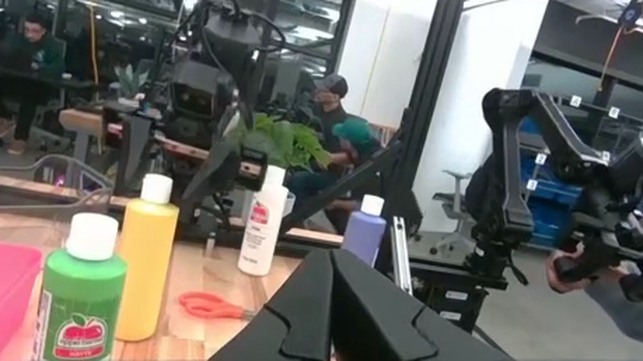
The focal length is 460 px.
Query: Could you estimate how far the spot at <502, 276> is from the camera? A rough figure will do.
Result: about 0.9 metres
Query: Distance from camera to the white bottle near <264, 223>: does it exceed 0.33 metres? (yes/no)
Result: yes
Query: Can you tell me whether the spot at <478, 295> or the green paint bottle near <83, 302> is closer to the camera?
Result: the green paint bottle near <83, 302>
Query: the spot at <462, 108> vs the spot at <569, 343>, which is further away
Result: the spot at <462, 108>
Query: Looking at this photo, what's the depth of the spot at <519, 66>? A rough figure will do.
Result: about 3.8 metres
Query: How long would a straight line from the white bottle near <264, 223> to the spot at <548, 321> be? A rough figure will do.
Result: about 3.3 metres
